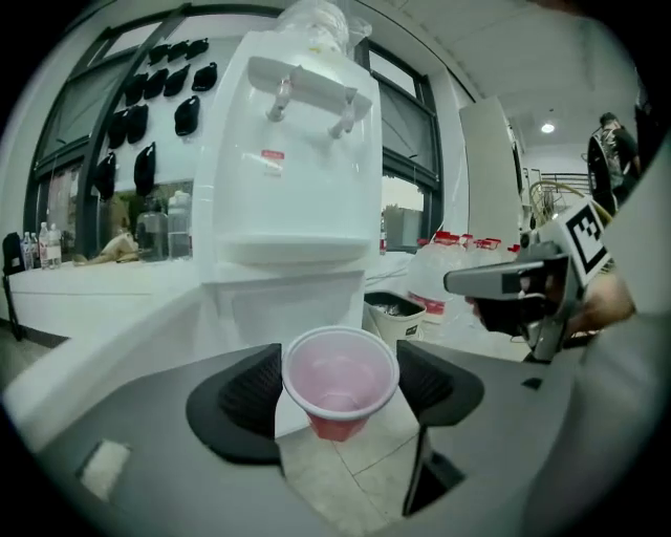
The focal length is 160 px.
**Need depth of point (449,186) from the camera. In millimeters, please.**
Roughly 1213 mm.

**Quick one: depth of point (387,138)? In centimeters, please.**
Roughly 95.3 cm.

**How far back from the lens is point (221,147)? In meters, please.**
Roughly 0.142 m.

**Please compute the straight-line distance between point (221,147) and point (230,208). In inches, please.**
Roughly 3.1 in.

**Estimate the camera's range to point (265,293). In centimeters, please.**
Roughly 24.0 cm.

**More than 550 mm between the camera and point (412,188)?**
Yes.

